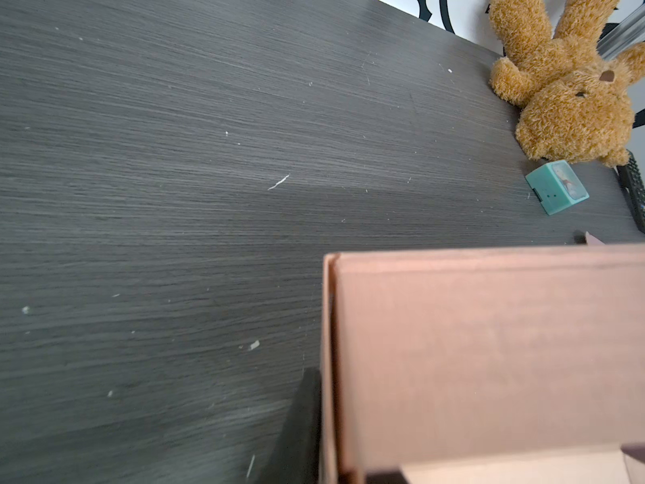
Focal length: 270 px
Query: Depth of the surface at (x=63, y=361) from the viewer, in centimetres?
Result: roughly 14 cm
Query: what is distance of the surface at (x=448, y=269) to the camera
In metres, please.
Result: roughly 0.07 m
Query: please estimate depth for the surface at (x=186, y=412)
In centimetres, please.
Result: roughly 15 cm
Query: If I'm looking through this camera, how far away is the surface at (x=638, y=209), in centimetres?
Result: roughly 45 cm
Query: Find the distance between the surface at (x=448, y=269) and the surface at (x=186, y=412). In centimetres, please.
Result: roughly 16 cm
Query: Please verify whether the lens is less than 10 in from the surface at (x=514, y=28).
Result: no
